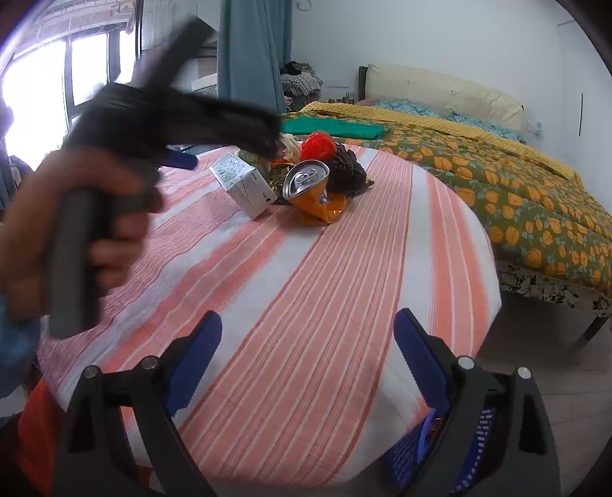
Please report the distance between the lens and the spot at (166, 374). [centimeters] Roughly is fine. Around 7 cm.
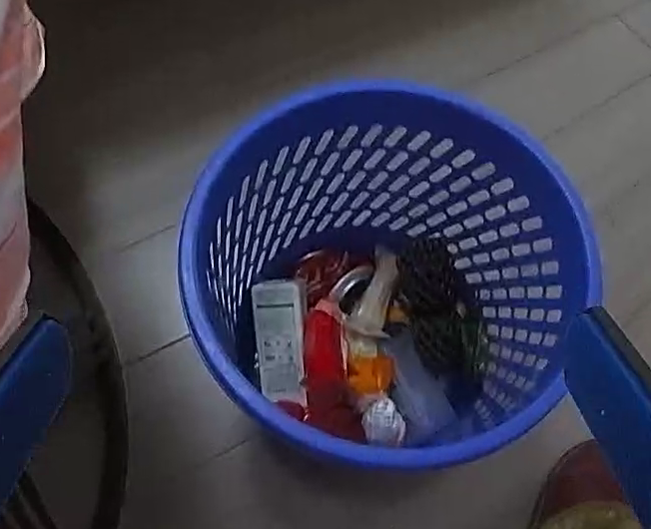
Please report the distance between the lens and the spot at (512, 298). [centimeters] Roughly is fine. Around 46 cm.
